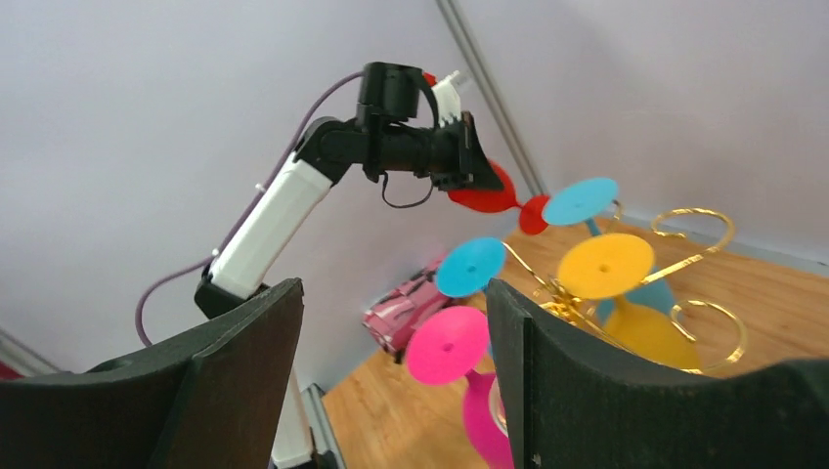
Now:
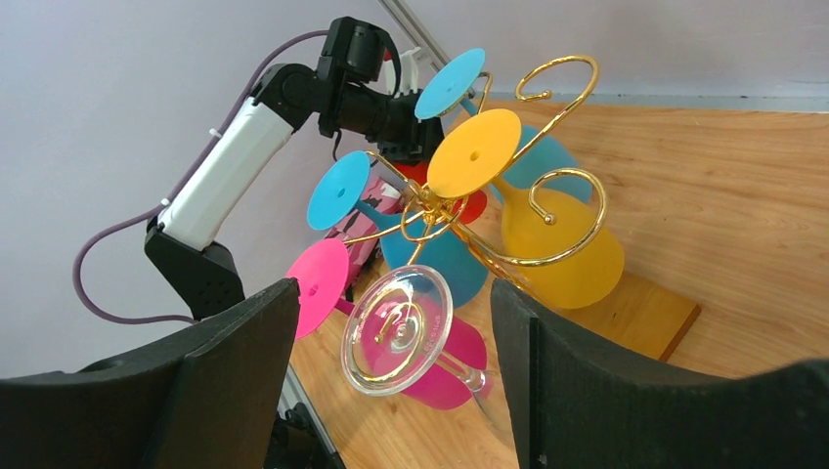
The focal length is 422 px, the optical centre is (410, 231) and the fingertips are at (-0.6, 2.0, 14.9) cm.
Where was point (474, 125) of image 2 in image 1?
[604, 242]
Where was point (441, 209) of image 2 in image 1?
[569, 305]
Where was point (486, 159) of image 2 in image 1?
[617, 274]
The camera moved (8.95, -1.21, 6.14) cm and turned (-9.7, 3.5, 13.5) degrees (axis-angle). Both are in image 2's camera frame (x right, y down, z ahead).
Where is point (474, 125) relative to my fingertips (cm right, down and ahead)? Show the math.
Match in image 1: (604, 242)
Lens distortion: small
With the camera's turn undone = (604, 242) rotated by (9.7, -3.5, -13.5) degrees = (566, 129)
Parallax in x = 566 - 474 = 92 px
Pixels from centre = 566 - 410 = 156 px
Depth = (focal length * move right - pixels from centre * move ahead) / parallax = (422 * 8.95 - 156 * 6.14) / 92 = (3776.9 - 957.84) / 92 = 2819.06 / 92 = 30.6 cm
Right of the camera = (x - centre x) * depth / focal length = (474 - 410) * 30.6 / 422 = 4.6 cm
Down from the camera = (y - centre y) * depth / focal length = (125 - 231) * 30.6 / 422 = -7.7 cm
Offset = (right, down, depth) - fingertips = (4.6, -7.7, 30.6) - (-0.6, 2.0, 14.9) = (5.2, -9.7, 15.7) cm
Between the fingers? no
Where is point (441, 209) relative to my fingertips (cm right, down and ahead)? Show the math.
Match in image 1: (569, 305)
Lens distortion: small
With the camera's turn undone = (569, 305) rotated by (9.7, -3.5, -13.5) degrees = (543, 198)
Parallax in x = 543 - 441 = 102 px
Pixels from centre = 543 - 410 = 133 px
Depth = (focal length * move right - pixels from centre * move ahead) / parallax = (422 * 8.95 - 133 * 6.14) / 102 = (3776.9 - 816.62) / 102 = 2960.28 / 102 = 29.0 cm
Right of the camera = (x - centre x) * depth / focal length = (441 - 410) * 29.0 / 422 = 2.1 cm
Down from the camera = (y - centre y) * depth / focal length = (209 - 231) * 29.0 / 422 = -1.5 cm
Offset = (right, down, depth) - fingertips = (2.1, -1.5, 29.0) - (-0.6, 2.0, 14.9) = (2.7, -3.5, 14.1) cm
Between the fingers? no
